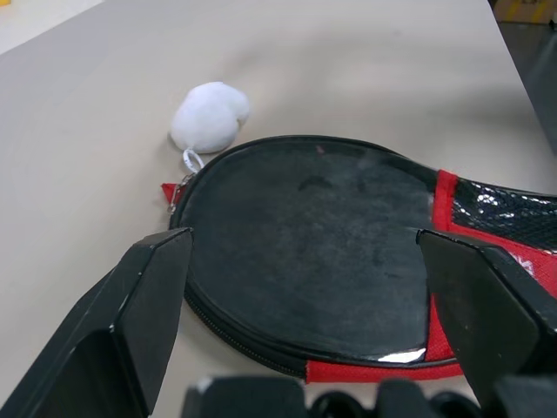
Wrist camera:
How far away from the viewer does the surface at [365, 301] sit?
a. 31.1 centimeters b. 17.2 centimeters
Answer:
b
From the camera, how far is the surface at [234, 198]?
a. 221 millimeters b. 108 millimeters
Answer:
a
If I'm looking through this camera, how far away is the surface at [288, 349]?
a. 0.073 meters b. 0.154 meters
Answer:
b
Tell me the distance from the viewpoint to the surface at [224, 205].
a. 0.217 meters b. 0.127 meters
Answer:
a
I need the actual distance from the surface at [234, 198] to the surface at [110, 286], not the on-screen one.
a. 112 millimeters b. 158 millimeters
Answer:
b
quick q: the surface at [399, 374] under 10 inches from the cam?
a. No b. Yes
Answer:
b
